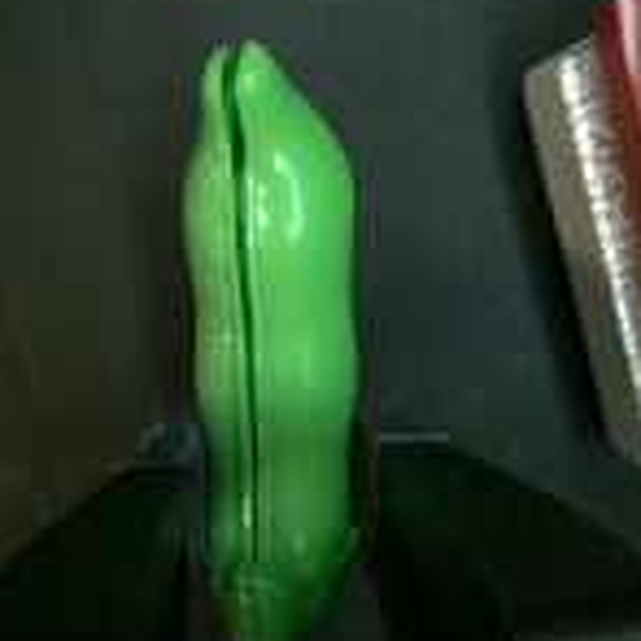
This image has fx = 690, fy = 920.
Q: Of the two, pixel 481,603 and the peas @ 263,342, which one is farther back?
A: The peas @ 263,342
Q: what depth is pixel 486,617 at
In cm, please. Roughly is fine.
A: 8 centimetres
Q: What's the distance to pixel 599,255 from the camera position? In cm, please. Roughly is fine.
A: 15 centimetres
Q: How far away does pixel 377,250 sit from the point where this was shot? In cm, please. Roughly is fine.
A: 17 centimetres
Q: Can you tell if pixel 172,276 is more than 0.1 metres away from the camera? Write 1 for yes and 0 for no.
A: 1
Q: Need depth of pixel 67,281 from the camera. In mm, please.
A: 162 millimetres
